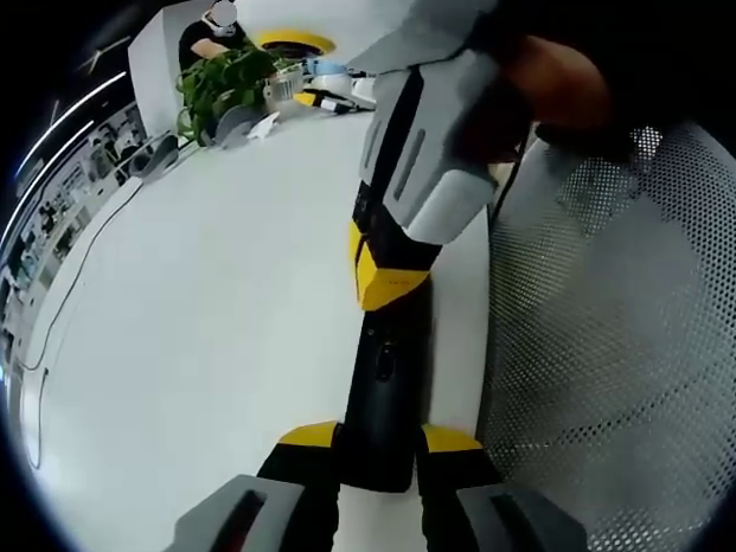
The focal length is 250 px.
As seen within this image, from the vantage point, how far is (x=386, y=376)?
123 millimetres

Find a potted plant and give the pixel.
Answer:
(226,78)

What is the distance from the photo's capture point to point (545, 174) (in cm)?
13.8

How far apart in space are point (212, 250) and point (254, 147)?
0.941 feet

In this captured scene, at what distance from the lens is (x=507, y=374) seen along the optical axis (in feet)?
0.407

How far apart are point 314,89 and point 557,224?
61.8 cm

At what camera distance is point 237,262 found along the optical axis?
0.659 ft

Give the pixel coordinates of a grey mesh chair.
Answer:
[618,351]

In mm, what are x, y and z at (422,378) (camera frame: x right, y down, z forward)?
(30, 57, 130)

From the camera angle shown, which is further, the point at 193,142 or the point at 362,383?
the point at 193,142

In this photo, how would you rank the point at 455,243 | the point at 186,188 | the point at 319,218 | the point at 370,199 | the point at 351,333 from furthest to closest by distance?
the point at 186,188 → the point at 319,218 → the point at 455,243 → the point at 351,333 → the point at 370,199

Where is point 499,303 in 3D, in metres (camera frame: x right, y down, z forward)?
(0.091, 0.018, 0.157)

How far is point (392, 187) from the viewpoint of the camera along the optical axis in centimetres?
8.3

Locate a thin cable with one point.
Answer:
[70,290]

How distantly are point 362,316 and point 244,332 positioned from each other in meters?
0.084

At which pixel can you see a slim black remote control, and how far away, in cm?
(381, 380), 12.2 cm

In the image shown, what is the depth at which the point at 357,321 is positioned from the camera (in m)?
0.159

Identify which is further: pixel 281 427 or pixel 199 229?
pixel 199 229

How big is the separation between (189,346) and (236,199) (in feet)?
0.628

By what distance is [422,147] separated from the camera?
0.065m

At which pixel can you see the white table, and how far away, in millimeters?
(203, 315), 168 millimeters

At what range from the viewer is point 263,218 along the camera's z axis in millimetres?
237

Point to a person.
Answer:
(209, 31)
